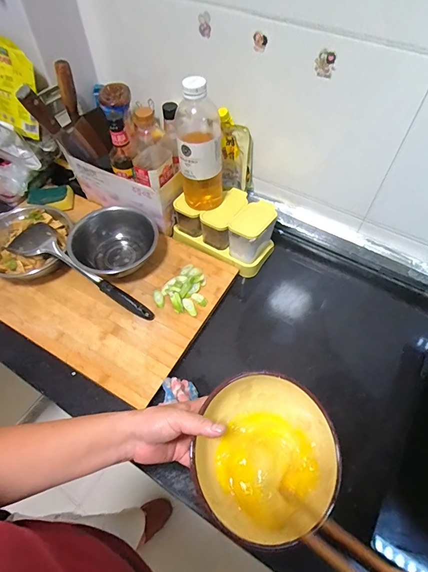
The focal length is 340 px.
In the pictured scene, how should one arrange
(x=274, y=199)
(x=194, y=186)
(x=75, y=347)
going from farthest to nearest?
(x=274, y=199) > (x=194, y=186) > (x=75, y=347)

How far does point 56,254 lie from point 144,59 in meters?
0.533

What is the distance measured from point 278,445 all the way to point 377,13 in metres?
1.714

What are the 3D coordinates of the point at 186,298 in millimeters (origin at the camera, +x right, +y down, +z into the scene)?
(-54, 24, 675)

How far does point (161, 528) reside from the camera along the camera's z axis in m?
1.071

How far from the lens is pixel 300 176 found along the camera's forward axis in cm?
84.1

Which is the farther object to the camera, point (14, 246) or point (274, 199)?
point (274, 199)

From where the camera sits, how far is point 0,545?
0.235 m

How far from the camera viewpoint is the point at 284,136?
79.4cm

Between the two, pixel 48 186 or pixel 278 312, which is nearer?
pixel 278 312

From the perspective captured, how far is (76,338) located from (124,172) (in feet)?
1.119

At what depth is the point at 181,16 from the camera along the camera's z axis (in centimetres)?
81.6

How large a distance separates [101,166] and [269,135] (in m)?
0.386

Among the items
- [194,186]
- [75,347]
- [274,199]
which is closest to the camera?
[75,347]

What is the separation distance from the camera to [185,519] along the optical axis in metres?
1.082

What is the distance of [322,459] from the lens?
1.392 feet

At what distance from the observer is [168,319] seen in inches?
25.77

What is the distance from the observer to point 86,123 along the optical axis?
748 millimetres

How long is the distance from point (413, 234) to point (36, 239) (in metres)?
0.740

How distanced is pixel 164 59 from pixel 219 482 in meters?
0.954

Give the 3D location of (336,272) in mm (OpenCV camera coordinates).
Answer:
(280, -31, 783)

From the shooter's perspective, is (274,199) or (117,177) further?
(274,199)

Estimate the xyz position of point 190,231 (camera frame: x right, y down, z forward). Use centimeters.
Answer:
(-5.2, -12.2, 77.3)
